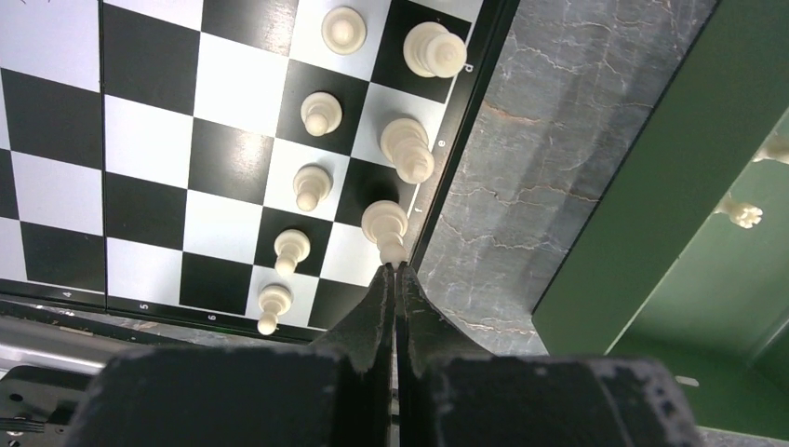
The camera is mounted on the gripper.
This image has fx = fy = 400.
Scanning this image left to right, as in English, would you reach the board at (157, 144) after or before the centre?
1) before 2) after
1
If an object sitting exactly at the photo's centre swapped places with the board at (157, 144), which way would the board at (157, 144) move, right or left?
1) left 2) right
2
